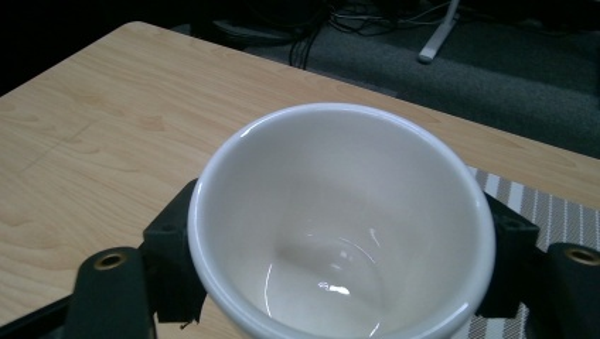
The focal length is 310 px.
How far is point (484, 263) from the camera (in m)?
0.064
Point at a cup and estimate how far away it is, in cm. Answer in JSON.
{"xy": [338, 219], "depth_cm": 10.9}
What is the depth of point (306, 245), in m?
0.111
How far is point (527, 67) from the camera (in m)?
1.507
